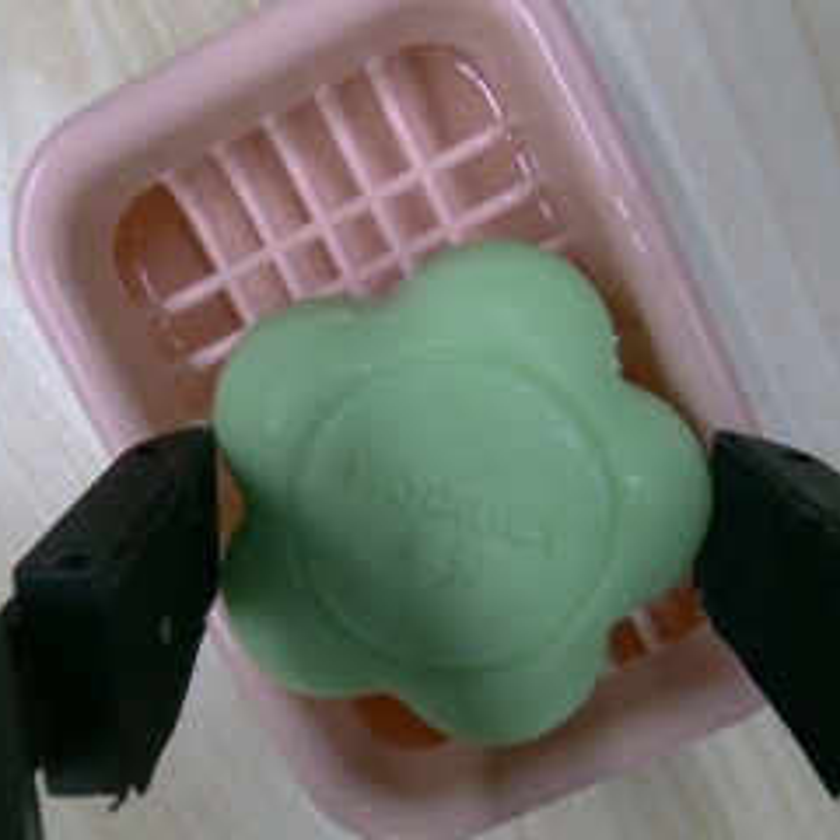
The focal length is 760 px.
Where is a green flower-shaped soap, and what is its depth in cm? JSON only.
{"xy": [456, 509], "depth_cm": 8.8}
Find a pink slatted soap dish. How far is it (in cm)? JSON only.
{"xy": [117, 173], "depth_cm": 10.7}
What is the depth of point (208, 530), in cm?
8.6
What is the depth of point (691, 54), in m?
0.129
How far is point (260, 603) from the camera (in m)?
0.080
